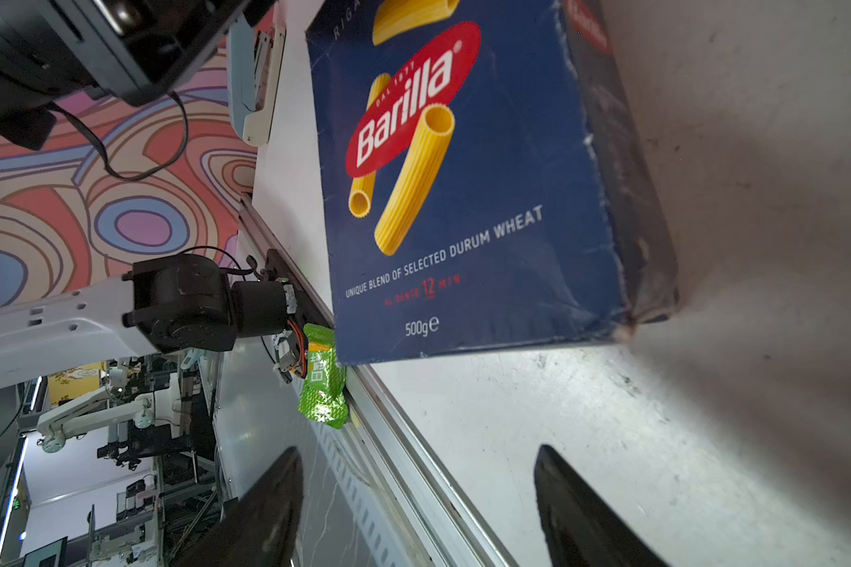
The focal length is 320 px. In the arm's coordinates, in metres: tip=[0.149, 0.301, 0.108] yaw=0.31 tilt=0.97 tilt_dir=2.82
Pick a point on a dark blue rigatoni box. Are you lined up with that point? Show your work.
Dark blue rigatoni box: at (505, 244)
Spot straight below the gripper: (556, 396)
Error right in the picture ≈ 0.019 m (as if seen from straight overhead; perspective puts the point's pixel left of the landing spot)
Error up in the picture ≈ 0.061 m
Picture right, in the arm's axes = (cos(yaw), sin(yaw)) = (cos(0.31), sin(0.31)) = (0.952, 0.305)
Picture up, in the arm's axes = (-sin(yaw), cos(yaw)) = (-0.305, 0.952)
Move = error right * picture right + error up * picture up = 0.019 * (0.952, 0.305) + 0.061 * (-0.305, 0.952) = (-0.001, 0.064) m
Goal = tip + move = (0.149, 0.301) + (-0.001, 0.064) = (0.148, 0.365) m
Length of the move = sqrt((-0.001)^2 + 0.064^2) = 0.064 m
Lined up (within 0.02 m)? 0.064 >= 0.02, so no
